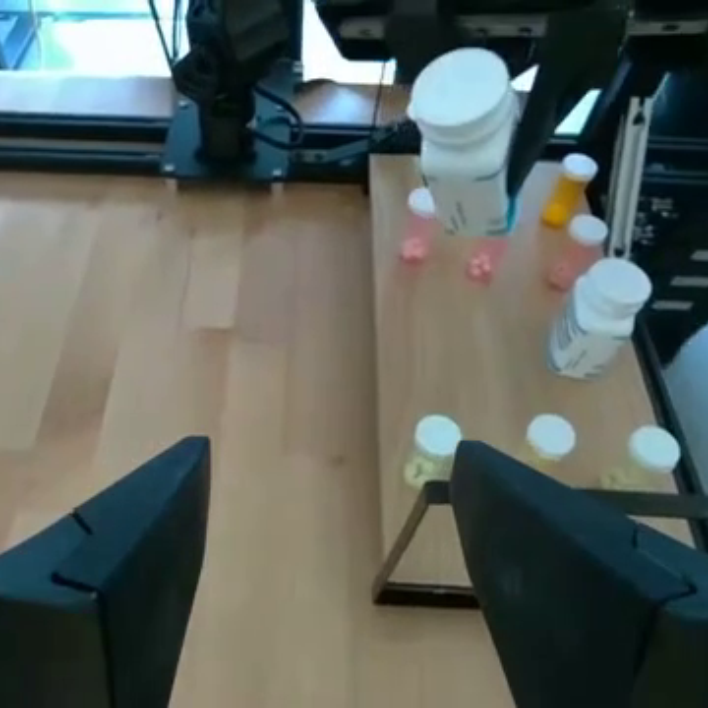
Input: Which way should a virtual pan shift the view, right or left, so that the white cap located at (653, 445) drifts toward the centre?
(A) left
(B) right
Output: (B) right
Input: Which way does the white bottle located at (592, 327) travel if it's shoved inward, toward the photo's middle, left or right?
(A) left
(B) right
Output: (A) left
Input: Does the right side of the frame lie nearer to the white cap located at (653, 445) than the left side does?
(A) no
(B) yes
Output: (B) yes
